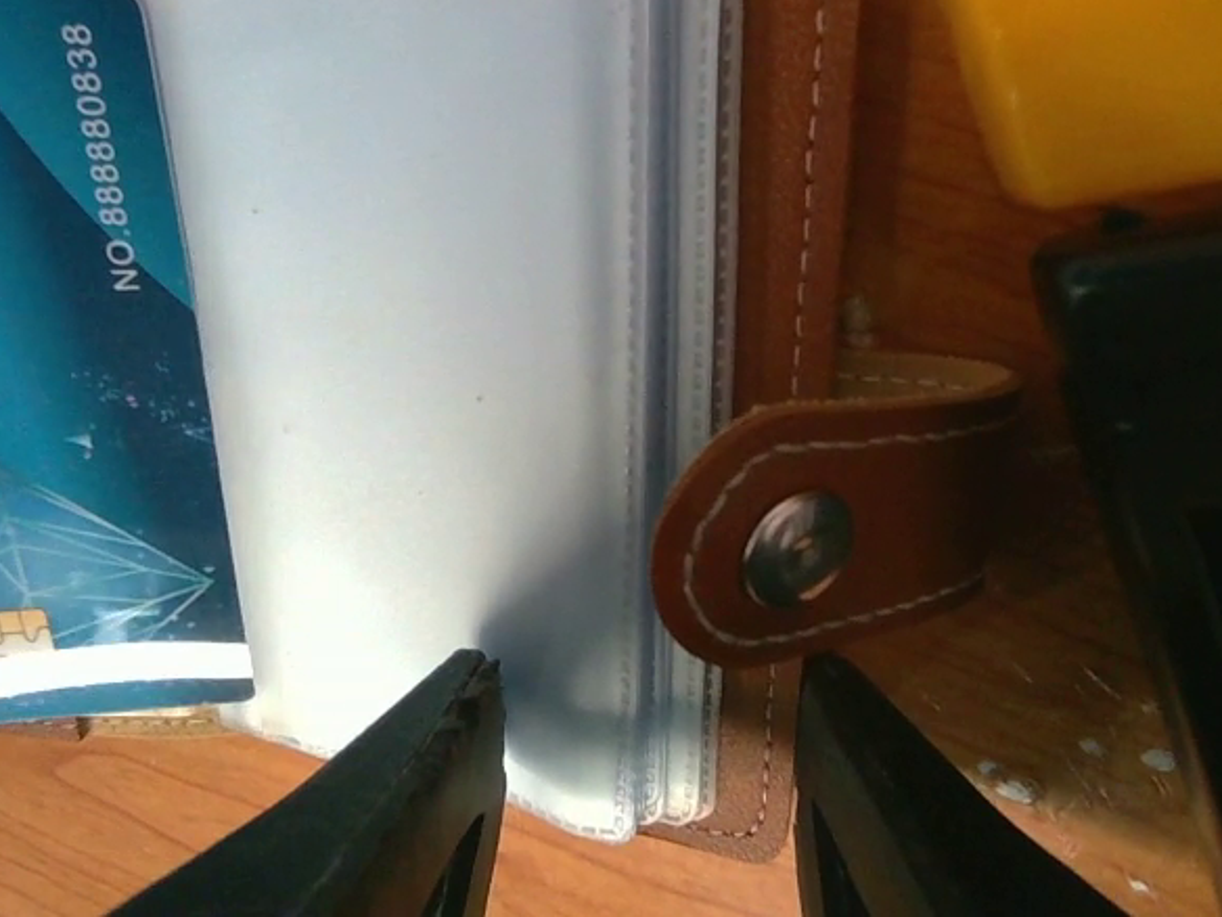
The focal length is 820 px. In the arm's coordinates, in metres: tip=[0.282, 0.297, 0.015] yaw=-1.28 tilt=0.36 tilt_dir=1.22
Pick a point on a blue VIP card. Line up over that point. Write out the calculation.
Blue VIP card: at (109, 612)
Going straight down, the gripper lands at: (658, 689)
Offset right in the picture ≈ -0.063 m
Offset up in the picture ≈ 0.008 m
Picture right, in the arm's axes = (cos(yaw), sin(yaw)) = (cos(-1.28), sin(-1.28)) = (0.287, -0.958)
Picture up, in the arm's axes = (-sin(yaw), cos(yaw)) = (0.958, 0.287)
Move = offset right × picture right + offset up × picture up = -0.063 × (0.287, -0.958) + 0.008 × (0.958, 0.287) = (-0.010, 0.063) m
Goal = tip + move = (0.282, 0.297) + (-0.010, 0.063) = (0.272, 0.360) m
Length of the move = √((-0.010)² + 0.063²) = 0.064 m
Already lined up (within 0.02 m)? 0.064 ≥ 0.02, so no
